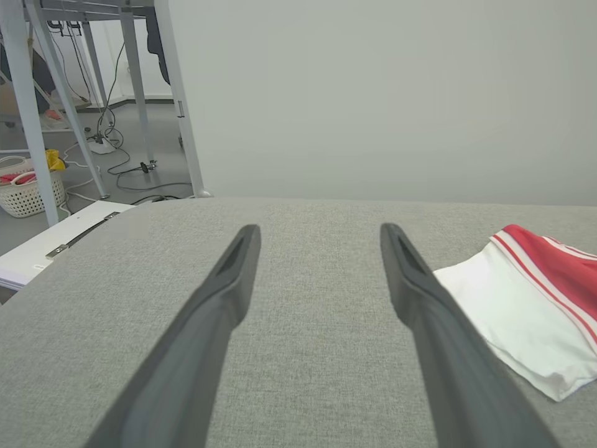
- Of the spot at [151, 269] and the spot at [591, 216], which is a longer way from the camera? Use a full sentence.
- Between the spot at [151, 269] and the spot at [591, 216], the greater distance from the camera belongs to the spot at [591, 216].
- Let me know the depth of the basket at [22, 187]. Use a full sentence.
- Along the camera's viewing axis, the basket at [22, 187] is 108.1cm out.
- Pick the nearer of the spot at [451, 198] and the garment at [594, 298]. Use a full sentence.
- Between the spot at [451, 198] and the garment at [594, 298], the lens is nearest to the garment at [594, 298].
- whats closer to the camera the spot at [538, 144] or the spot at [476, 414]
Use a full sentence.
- When the spot at [538, 144] and the spot at [476, 414] are compared by distance to the camera, the closer is the spot at [476, 414].
